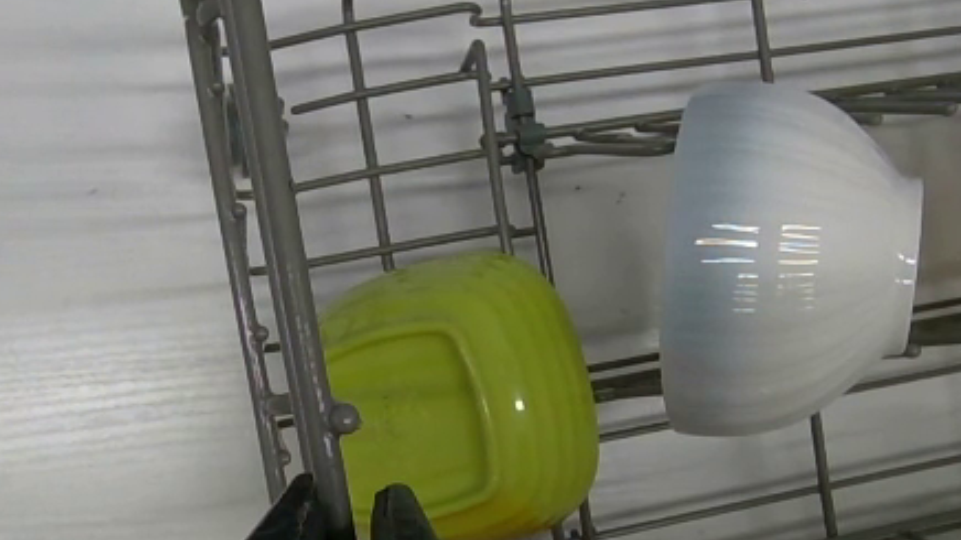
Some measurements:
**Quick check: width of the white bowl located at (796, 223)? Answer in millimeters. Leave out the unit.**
70

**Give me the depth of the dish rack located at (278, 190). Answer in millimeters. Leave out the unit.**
128

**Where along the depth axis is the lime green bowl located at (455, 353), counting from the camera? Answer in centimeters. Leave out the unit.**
26.2

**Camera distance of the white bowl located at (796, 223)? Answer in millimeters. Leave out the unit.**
238

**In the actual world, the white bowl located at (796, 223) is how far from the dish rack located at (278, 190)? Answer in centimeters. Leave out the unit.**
17.1

